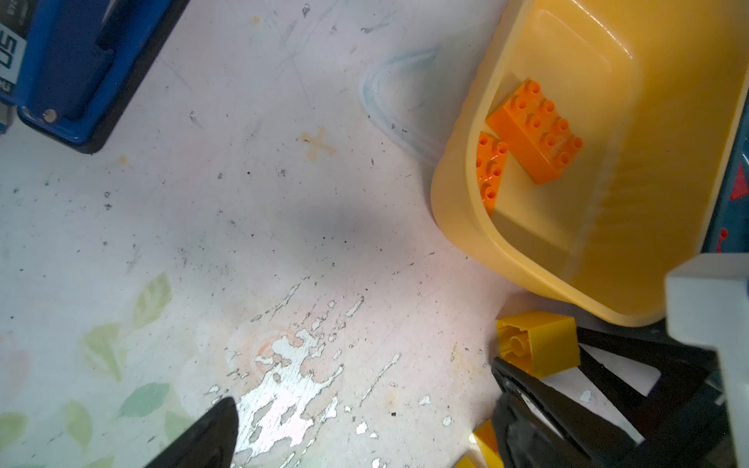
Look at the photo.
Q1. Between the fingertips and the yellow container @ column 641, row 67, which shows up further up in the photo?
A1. the yellow container @ column 641, row 67

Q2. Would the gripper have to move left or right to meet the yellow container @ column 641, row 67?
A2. right

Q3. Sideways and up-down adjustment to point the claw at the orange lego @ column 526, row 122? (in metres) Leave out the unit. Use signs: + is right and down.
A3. (+0.117, -0.082)

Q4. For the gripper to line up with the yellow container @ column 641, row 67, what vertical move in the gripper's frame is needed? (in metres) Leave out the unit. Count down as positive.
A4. -0.120

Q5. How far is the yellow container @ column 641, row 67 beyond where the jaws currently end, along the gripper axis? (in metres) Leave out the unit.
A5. 0.205

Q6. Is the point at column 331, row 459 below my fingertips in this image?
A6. yes

